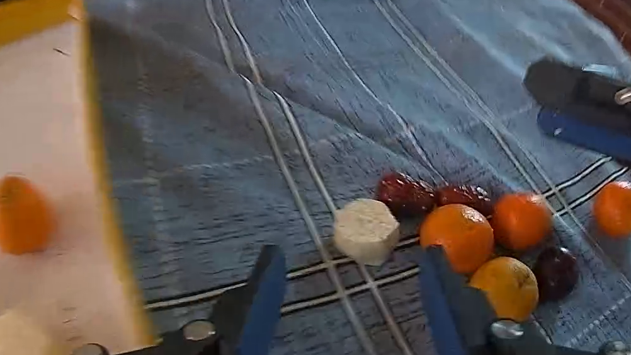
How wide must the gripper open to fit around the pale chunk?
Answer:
0.031 meters
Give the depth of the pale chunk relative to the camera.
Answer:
0.171 meters
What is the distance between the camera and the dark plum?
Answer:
0.169 meters
